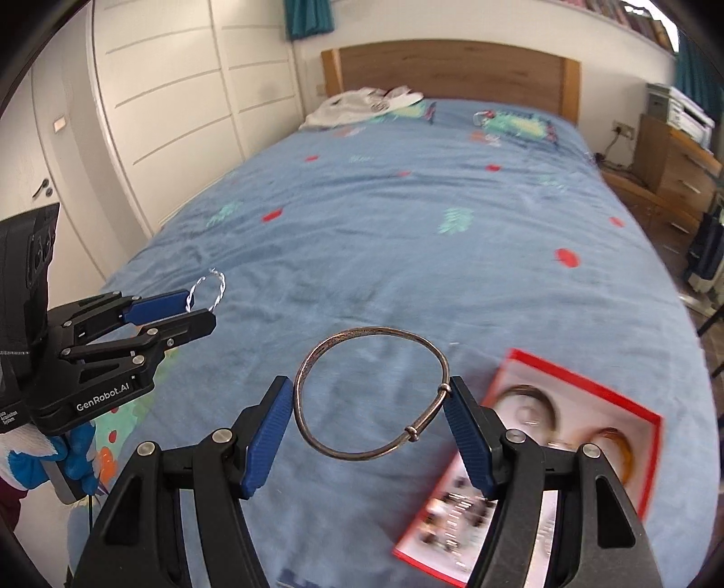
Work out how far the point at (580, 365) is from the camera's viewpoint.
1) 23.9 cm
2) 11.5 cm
1)

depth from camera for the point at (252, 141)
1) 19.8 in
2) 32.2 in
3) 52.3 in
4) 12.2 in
3)

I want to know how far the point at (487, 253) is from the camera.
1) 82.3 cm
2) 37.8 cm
2)

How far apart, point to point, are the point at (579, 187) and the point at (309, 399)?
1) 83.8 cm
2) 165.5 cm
1)

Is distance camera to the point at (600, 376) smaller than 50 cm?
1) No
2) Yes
2)

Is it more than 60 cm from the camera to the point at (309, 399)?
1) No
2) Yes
1)

